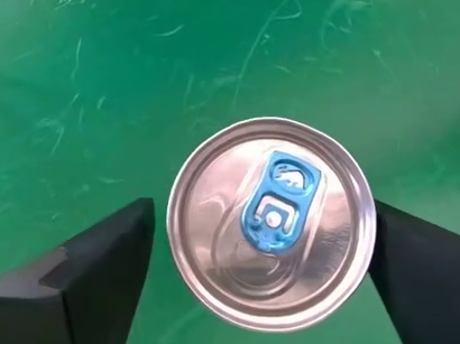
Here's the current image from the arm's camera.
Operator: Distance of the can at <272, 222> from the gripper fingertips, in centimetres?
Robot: Around 1.7 centimetres to the can at <272, 222>.
